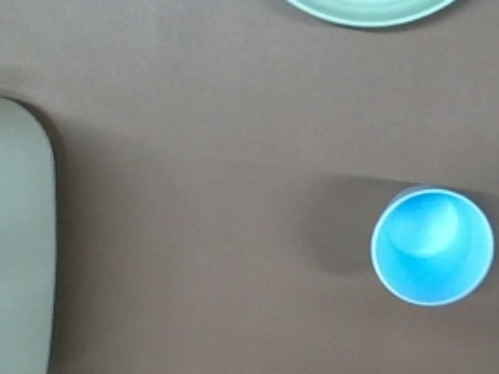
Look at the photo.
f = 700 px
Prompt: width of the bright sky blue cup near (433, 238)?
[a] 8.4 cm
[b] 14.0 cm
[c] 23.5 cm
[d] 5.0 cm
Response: a

